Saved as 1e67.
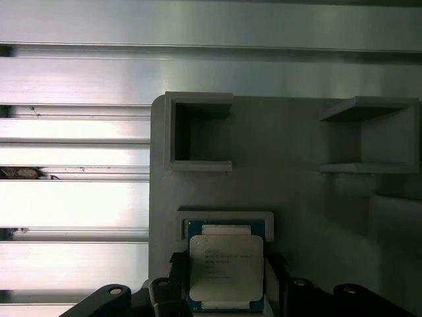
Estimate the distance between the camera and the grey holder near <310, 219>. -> I'd say 16.5 centimetres.
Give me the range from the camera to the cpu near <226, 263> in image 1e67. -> I'd estimate 14.3 centimetres.
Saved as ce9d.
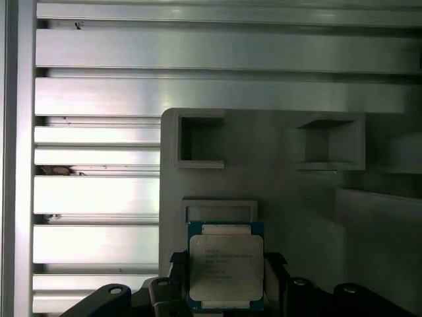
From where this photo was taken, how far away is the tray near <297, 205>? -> Maybe 20.8 centimetres.
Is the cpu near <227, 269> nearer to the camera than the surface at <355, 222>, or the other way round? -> Closer: the cpu near <227, 269>
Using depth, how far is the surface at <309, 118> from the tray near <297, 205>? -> I'd say 7.0 centimetres.
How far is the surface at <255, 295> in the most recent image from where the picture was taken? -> Roughly 14.4 centimetres.
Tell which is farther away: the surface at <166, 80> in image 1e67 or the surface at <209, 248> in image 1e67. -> The surface at <166, 80> in image 1e67 is further.
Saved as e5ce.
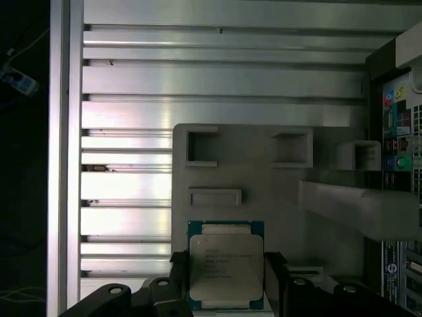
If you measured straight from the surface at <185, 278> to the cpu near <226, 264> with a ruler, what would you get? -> Just about 2.3 centimetres.
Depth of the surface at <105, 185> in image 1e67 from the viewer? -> Roughly 16.8 centimetres.
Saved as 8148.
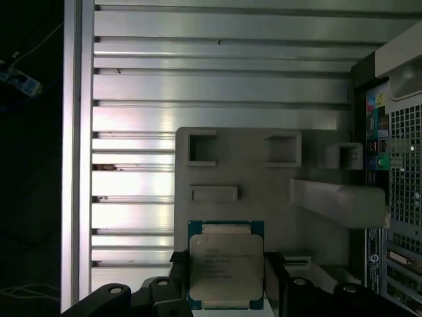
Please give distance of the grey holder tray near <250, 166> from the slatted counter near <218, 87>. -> My estimate is 10.6 centimetres.
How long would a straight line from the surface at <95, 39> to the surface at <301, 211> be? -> About 33.3 centimetres, straight-line.
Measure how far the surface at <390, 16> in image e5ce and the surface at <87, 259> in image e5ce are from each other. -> That's roughly 44.5 centimetres.
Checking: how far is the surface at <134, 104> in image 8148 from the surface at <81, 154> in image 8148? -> Approximately 8.9 centimetres.
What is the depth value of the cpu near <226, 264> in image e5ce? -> It's 14.3 centimetres away.
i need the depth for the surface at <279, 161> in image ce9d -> Maybe 20.7 centimetres.
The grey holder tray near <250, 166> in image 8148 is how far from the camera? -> I'd say 31.8 centimetres.
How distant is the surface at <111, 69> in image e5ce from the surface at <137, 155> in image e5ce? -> Estimated: 10.1 centimetres.
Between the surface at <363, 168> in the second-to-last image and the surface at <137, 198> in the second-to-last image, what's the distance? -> 24.7 centimetres or so.
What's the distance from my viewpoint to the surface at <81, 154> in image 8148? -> Its depth is about 31.9 centimetres.
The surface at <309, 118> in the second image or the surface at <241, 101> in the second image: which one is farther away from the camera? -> The surface at <241, 101> in the second image, it's more distant.
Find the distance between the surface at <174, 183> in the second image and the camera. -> Estimated at 20.6 centimetres.
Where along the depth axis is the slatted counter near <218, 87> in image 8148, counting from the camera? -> Looks like 32.4 centimetres.
